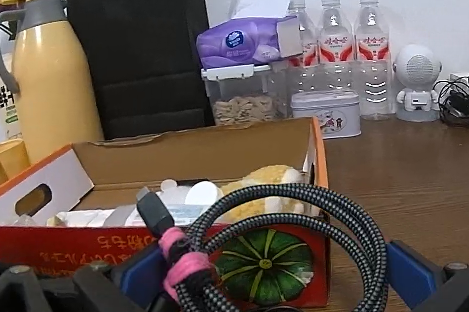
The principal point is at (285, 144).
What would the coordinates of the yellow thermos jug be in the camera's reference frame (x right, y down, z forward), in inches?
(-13.5, -4.5, 18.1)

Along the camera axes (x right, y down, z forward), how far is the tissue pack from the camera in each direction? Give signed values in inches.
(-2.2, -6.8, 20.4)

